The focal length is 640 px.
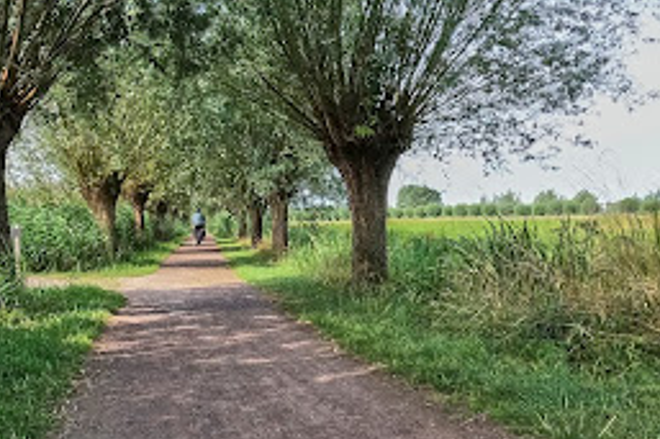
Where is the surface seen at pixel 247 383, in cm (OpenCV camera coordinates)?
(-75, 142, 550)

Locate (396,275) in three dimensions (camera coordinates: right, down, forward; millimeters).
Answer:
(946, 917, 10781)

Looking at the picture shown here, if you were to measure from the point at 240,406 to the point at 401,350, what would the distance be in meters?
2.02

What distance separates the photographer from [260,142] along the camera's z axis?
17.7m

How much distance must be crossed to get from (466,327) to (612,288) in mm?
1437

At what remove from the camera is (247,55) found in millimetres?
9945

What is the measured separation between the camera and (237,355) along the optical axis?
6.62 m

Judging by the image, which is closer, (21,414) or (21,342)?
(21,414)

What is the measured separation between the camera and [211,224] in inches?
2592

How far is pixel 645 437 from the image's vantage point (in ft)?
13.2

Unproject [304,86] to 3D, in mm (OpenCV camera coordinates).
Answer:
(-499, -2065, 10074)

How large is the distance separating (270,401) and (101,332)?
3.49 metres

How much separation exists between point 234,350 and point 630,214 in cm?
464

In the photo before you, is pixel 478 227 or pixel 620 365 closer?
pixel 620 365

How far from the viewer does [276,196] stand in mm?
21645

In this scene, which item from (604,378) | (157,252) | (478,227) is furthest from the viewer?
(157,252)

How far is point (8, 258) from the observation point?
29.4 ft

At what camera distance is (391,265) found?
37.7 feet

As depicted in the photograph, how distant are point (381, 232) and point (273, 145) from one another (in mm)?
7622

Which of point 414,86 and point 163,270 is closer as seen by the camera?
point 414,86

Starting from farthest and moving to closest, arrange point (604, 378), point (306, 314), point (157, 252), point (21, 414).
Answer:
1. point (157, 252)
2. point (306, 314)
3. point (604, 378)
4. point (21, 414)

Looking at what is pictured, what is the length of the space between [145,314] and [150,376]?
3939 mm

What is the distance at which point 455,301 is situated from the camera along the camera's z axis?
826cm
